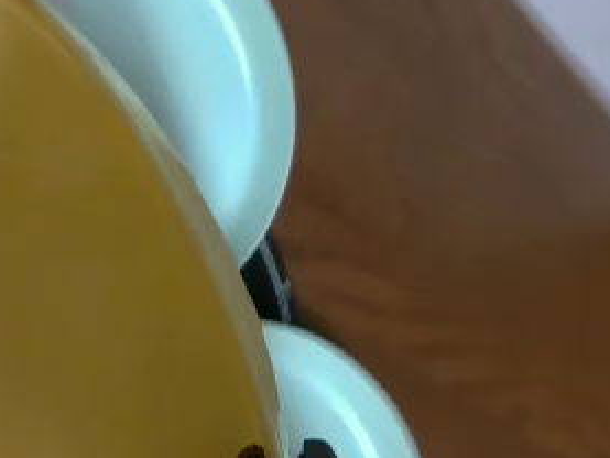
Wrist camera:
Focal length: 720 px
In three-dimensional space, how far apart are the point at (404,256) and the point at (192,377) (inches)? Tell me briefly. -> Looks like 14.6 inches.
Compute the depth of the point at (353,388) in camera coordinates. Use inches. Tell me briefly. -> 13.4 inches or so.
Determine whether the point at (434,126) is positioned at a distance of less than 50 inches from the camera. -> yep
Checking: how far is the point at (379,42) from my camera right now (inches)? Answer in a sentence. -> It's roughly 19.1 inches from the lens.
Camera-to-point at (404,256) range (inches)? Tell me briefly. -> Around 18.2 inches.
Is the camera closer to the point at (192,377) than to the point at (452,360)? -> yep
Can you measure the point at (353,388) to the point at (452,360) (inches)? Tell me briefly. -> About 6.1 inches, straight-line.
